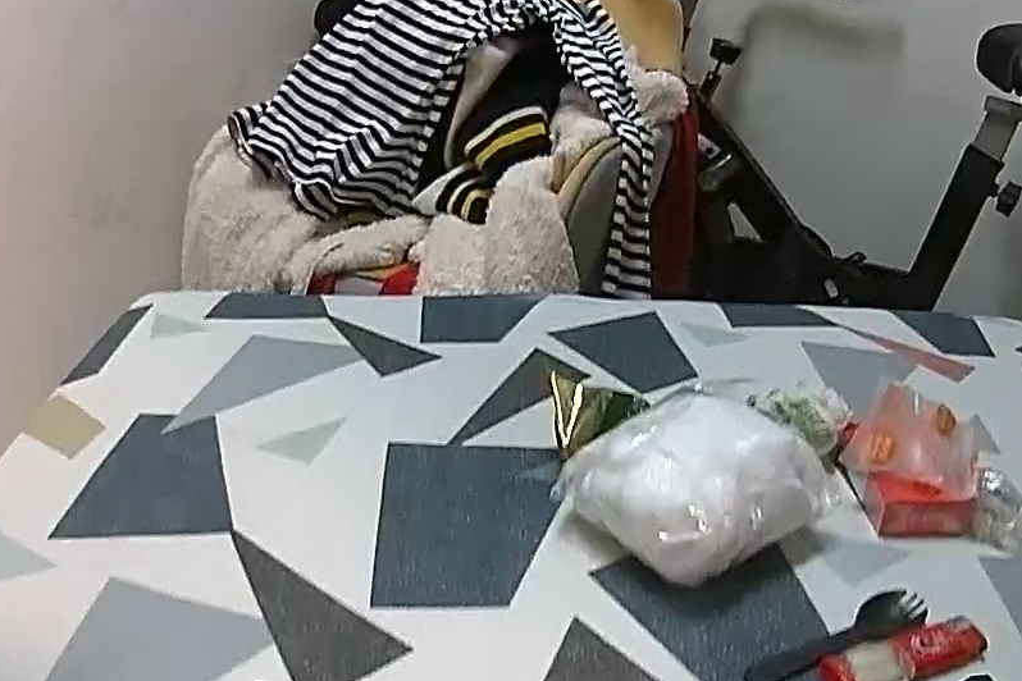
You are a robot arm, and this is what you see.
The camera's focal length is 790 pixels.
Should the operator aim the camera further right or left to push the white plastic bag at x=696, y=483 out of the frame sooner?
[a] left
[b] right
[a] left
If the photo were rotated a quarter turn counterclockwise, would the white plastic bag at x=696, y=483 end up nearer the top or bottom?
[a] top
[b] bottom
[a] top
